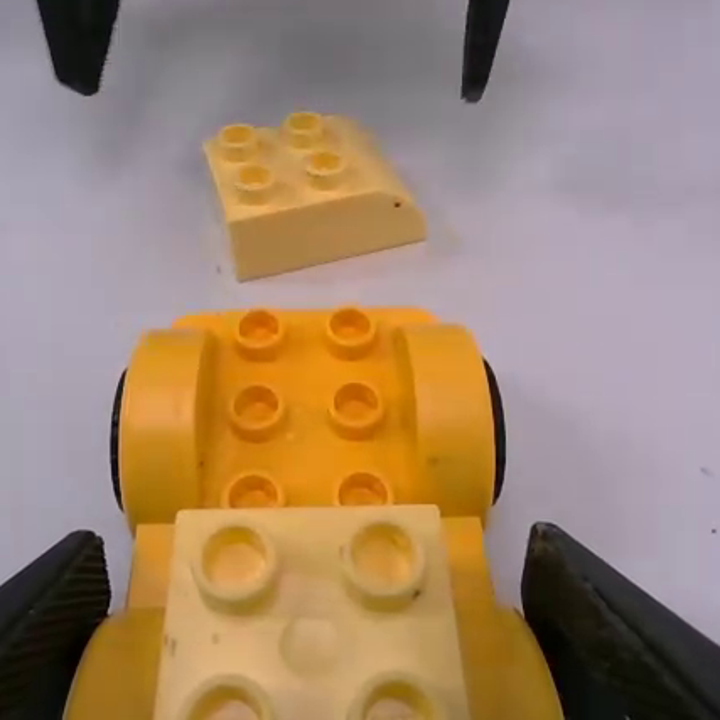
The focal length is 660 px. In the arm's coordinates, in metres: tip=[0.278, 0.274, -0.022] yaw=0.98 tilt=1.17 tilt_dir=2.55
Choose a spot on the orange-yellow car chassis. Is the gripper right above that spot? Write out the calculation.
Orange-yellow car chassis: pixel (307, 365)
Spot straight below the gripper: (313, 565)
Gap right in the image: about 0.000 m
Gap up in the image: about 0.031 m
Image right, in the arm's axes = (cos(yaw), sin(yaw)) = (cos(0.98), sin(0.98)) = (0.557, 0.830)
Image up, in the arm's axes = (-sin(yaw), cos(yaw)) = (-0.830, 0.557)
Move = gap right * image right + gap up * image up = 0.000 * (0.557, 0.830) + 0.031 * (-0.830, 0.557) = (-0.026, 0.017) m
New position = tip + move = (0.278, 0.274) + (-0.026, 0.017) = (0.252, 0.291) m
Length of the move = sqrt((-0.026)^2 + 0.017^2) = 0.031 m
Lined up (within 0.02 m)? 0.031 >= 0.02, so no
